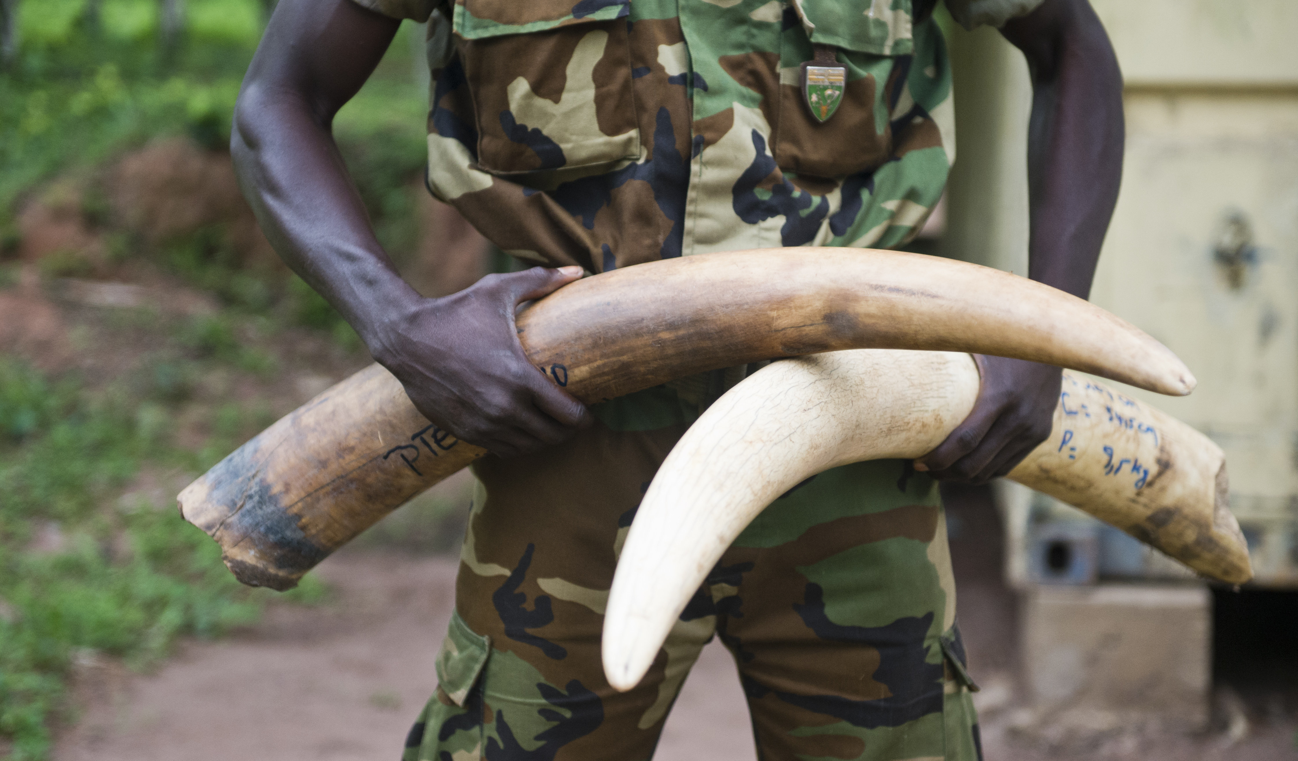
What's the distance to the point at x=623, y=28 from the camera position (centimetres)? Round it. Reply in plain English. Seen from the camera, the point at x=623, y=28 lies at a depth of 147 cm.
Give me the range from the camera to the white ivory tusk @ x=878, y=427. Answer in centimetres. Round it. Reply in plain English. The image puts the white ivory tusk @ x=878, y=427 at a depth of 142 cm.
How much distance separates the camera from the point at x=1093, y=60 (centimetres)? Round it. Reply in plain English. The range from the camera to the point at x=1093, y=60 is 159 cm.
From the camera, how far is the point at x=827, y=109 (centimetres)? Round it. Reply in plain English. From the look of it, the point at x=827, y=109 is 150 cm from the camera.
How far is it from the white ivory tusk @ x=878, y=427 over to the point at x=827, y=109 (centimetres)? Round it. Reply in plain English. Going straight from the white ivory tusk @ x=878, y=427 to the point at x=827, y=109 covers 30 cm.
What is the direct line distance between the point at x=1093, y=60 and the point at x=623, y=28 (centimetres)? Round it. Reply in plain English. Going straight from the point at x=1093, y=60 to the point at x=623, y=28 covers 47 cm.
Can you tell how far the point at x=859, y=577 is from the camera (centimetres)? Round it. Reply in plain English. The point at x=859, y=577 is at a depth of 154 cm.
